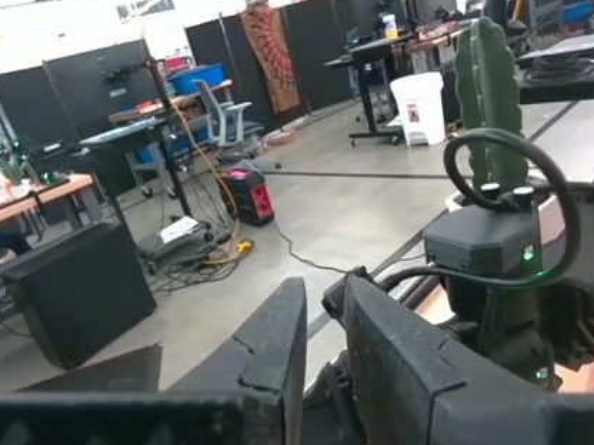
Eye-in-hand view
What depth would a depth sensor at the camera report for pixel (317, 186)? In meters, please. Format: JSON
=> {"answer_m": 3.99}
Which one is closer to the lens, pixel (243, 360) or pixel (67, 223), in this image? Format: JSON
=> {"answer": "pixel (243, 360)"}
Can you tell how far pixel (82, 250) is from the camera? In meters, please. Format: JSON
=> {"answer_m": 2.30}
